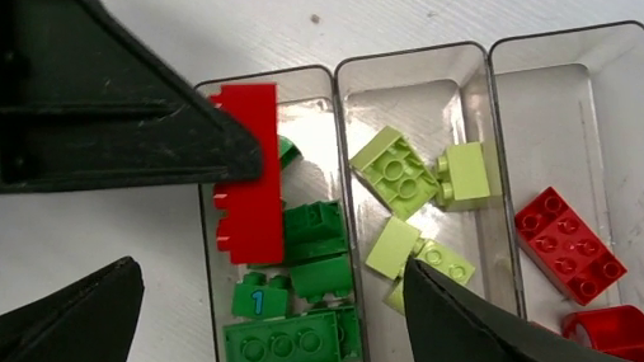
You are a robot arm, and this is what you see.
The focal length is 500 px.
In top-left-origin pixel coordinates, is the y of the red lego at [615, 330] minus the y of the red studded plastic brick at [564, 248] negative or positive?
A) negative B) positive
B
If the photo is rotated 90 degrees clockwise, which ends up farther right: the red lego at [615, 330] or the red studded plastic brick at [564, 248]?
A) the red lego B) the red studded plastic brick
B
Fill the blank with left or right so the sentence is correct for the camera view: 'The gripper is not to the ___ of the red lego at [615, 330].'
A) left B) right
B
